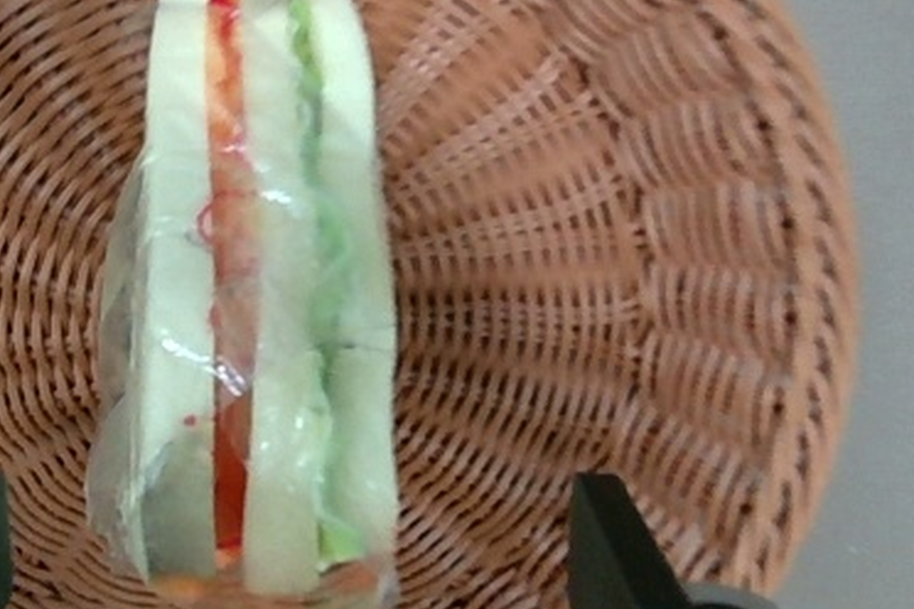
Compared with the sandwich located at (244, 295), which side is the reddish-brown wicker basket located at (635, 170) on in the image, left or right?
right
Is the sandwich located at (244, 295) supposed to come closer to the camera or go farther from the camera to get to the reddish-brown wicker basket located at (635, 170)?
farther
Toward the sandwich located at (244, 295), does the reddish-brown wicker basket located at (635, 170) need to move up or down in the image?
down
